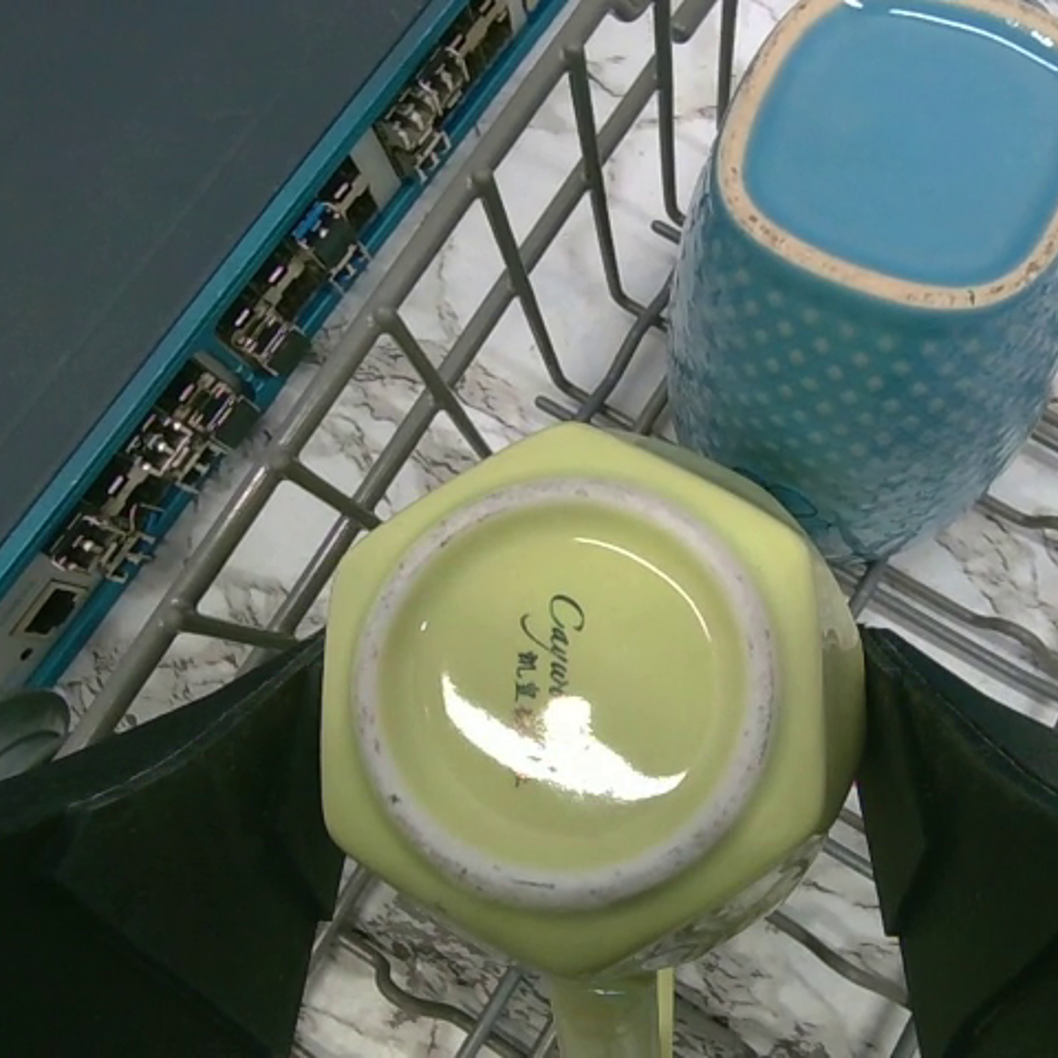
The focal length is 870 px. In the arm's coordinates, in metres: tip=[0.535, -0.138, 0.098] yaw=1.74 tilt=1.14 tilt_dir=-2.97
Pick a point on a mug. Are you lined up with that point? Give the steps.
Mug: at (893, 225)
Where the gripper would land, going straight down: (609, 649)
Offset right in the image ~ 0.040 m
Offset up in the image ~ 0.050 m
Image right, in the arm's axes = (cos(yaw), sin(yaw)) = (cos(1.74), sin(1.74)) = (-0.168, 0.986)
Image up, in the arm's axes = (-sin(yaw), cos(yaw)) = (-0.986, -0.168)
Move = offset right * image right + offset up * image up = 0.040 * (-0.168, 0.986) + 0.050 * (-0.986, -0.168) = (-0.056, 0.031) m
Goal = tip + move = (0.535, -0.138) + (-0.056, 0.031) = (0.479, -0.107) m
Distance to move = sqrt((-0.056)**2 + 0.031**2) = 0.064 m
Lined up (within 0.02 m)? 0.064 >= 0.02, so no
